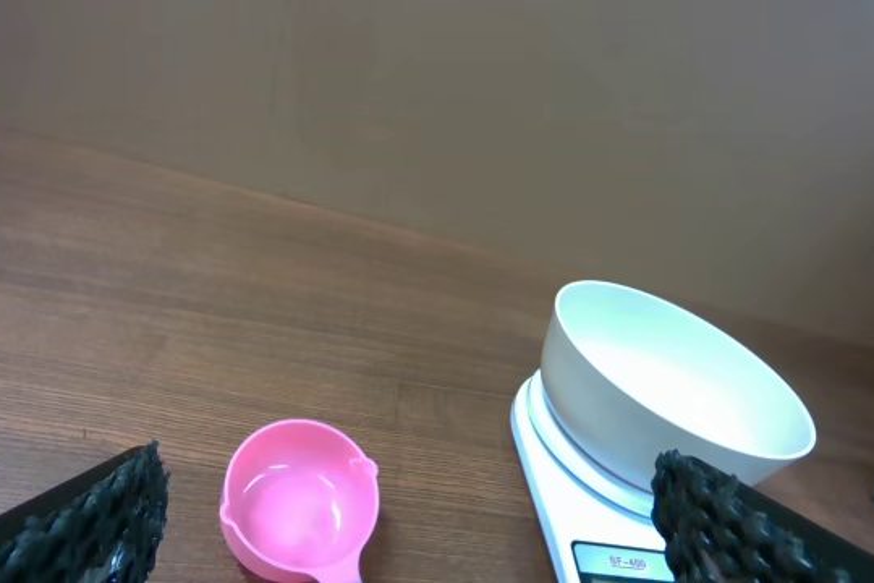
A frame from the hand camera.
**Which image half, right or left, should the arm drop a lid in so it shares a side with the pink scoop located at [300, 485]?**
Left.

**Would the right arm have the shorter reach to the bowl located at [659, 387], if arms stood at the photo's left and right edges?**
Yes.

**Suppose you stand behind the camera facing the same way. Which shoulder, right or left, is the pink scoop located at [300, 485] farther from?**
Right.

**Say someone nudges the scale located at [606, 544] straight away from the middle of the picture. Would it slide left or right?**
Right.

